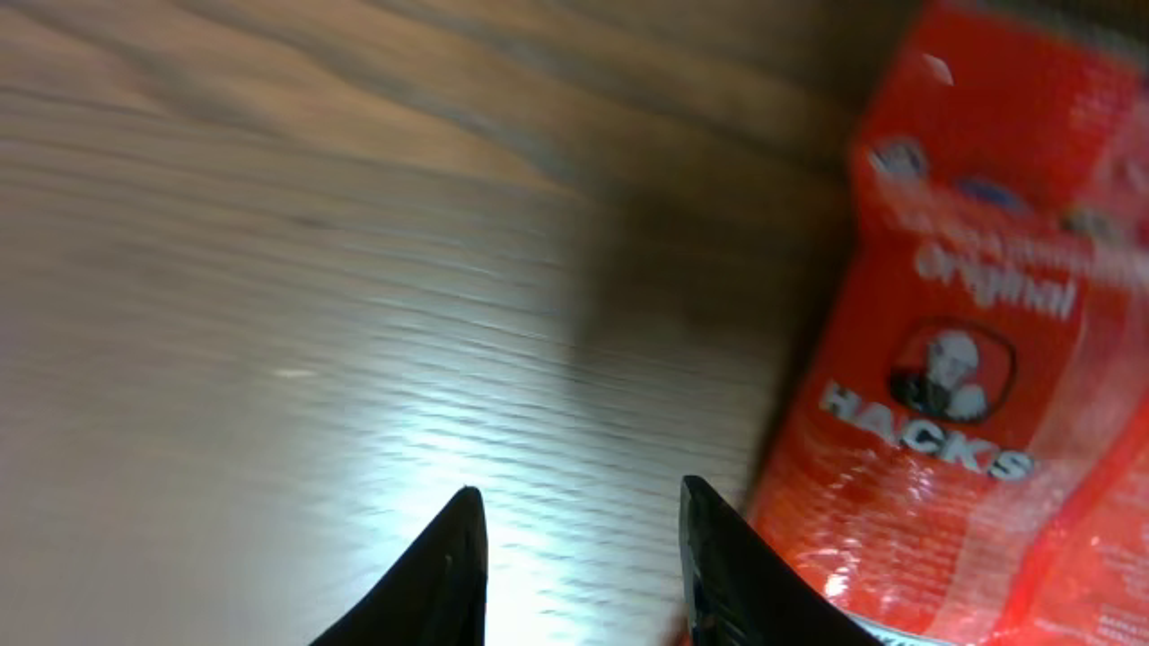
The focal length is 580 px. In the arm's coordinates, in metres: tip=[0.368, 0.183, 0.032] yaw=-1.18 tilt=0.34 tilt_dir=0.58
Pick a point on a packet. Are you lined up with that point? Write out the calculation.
Packet: at (952, 508)
Spot straight below the gripper: (581, 454)
Gap right in the picture: about 0.065 m
Gap up in the picture: about 0.002 m
Picture right, in the arm's axes = (cos(yaw), sin(yaw)) = (cos(-1.18), sin(-1.18)) = (0.381, -0.925)
Picture up, in the arm's axes = (-sin(yaw), cos(yaw)) = (0.925, 0.381)
Move = gap right * picture right + gap up * picture up = 0.065 * (0.381, -0.925) + 0.002 * (0.925, 0.381) = (0.027, -0.059) m
Target = tip + move = (0.368, 0.183) + (0.027, -0.059) = (0.395, 0.124) m
Length of the move = sqrt(0.027^2 + (-0.059)^2) = 0.065 m
Lined up (within 0.02 m)? 0.065 >= 0.02, so no
